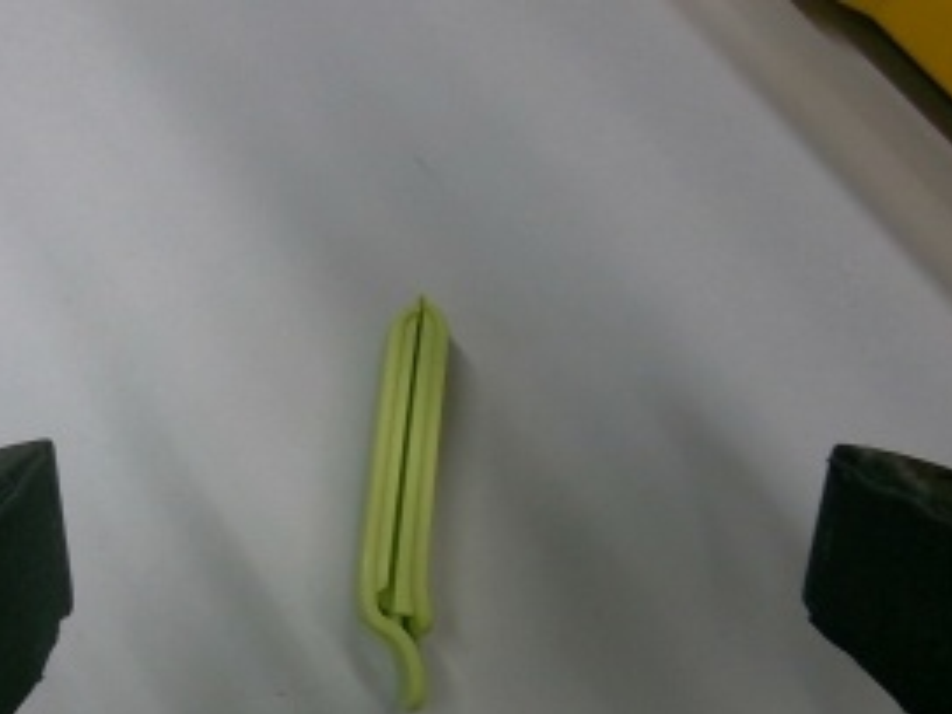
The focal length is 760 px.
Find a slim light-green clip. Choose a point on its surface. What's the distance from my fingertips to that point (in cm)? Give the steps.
Where the fingertips would meet: pixel (430, 463), depth ≈ 11.2 cm
Slim light-green clip: pixel (411, 488), depth ≈ 12.1 cm
Forward = object depth − fingertip depth = 12.1 − 11.2 = 0.9 cm
Right of the fingertips ≈ -0.2 cm
Down from the fingertips ≈ 0.4 cm
Distance = √(forward² + right² + down²) = √(0.9² + (-0.2)² + 0.4²) = 1.0 cm
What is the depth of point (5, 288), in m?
0.139
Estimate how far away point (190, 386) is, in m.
0.136
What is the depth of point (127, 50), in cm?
15.8
